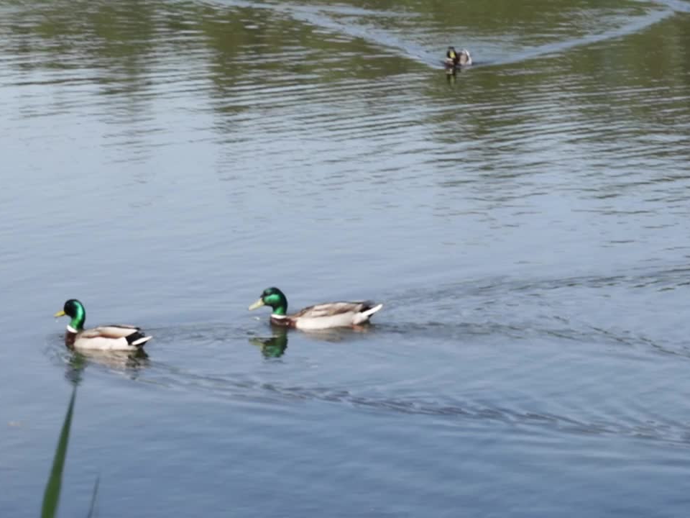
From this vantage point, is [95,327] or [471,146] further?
[471,146]

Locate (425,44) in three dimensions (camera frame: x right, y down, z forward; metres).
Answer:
(3.00, -8.00, 56.41)

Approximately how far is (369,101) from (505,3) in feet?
74.6

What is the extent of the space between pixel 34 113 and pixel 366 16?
22673 millimetres

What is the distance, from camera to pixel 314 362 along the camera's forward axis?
72.9ft

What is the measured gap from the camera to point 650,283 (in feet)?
82.3

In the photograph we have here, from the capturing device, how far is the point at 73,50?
184ft

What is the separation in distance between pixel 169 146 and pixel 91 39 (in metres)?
21.3

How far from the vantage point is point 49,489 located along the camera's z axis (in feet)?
18.2

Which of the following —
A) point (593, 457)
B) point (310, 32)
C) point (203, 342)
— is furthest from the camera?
point (310, 32)

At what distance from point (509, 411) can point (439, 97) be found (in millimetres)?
27455

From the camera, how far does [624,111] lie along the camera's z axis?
141 ft

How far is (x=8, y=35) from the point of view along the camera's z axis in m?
59.4

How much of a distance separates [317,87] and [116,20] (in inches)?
745

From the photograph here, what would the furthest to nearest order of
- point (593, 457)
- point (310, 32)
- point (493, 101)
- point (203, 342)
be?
point (310, 32)
point (493, 101)
point (203, 342)
point (593, 457)

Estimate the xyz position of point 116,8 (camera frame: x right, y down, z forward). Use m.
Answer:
(-10.34, -11.32, 68.07)

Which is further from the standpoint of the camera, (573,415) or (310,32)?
(310,32)

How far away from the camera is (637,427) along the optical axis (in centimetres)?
1882

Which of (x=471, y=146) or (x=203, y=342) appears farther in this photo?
(x=471, y=146)

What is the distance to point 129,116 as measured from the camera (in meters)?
43.3

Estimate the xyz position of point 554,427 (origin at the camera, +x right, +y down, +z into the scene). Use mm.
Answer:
(2619, 2107, 18879)

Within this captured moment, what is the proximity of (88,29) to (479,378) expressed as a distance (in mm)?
43896

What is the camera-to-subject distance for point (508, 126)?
4081 cm
